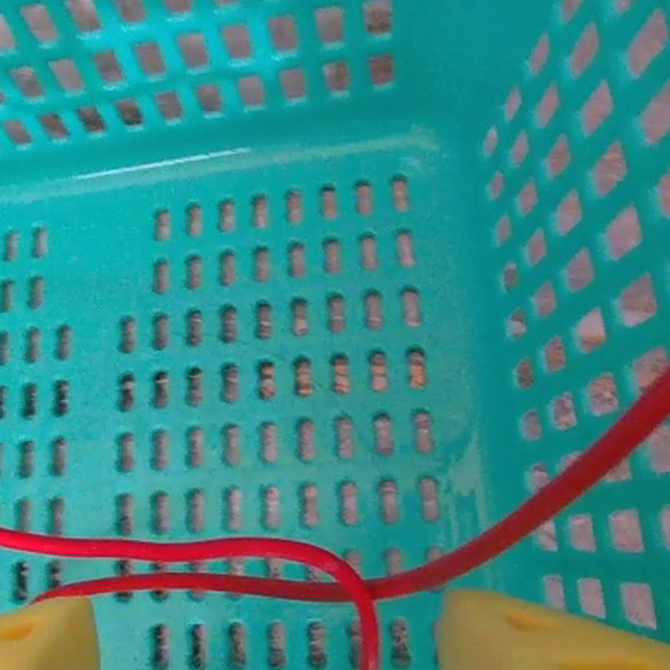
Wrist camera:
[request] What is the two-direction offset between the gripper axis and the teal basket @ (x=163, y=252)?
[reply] You'd move 2.7 cm to the left and 2.6 cm up.
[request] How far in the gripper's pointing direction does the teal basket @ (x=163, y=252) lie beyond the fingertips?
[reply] Around 10.3 cm forward.
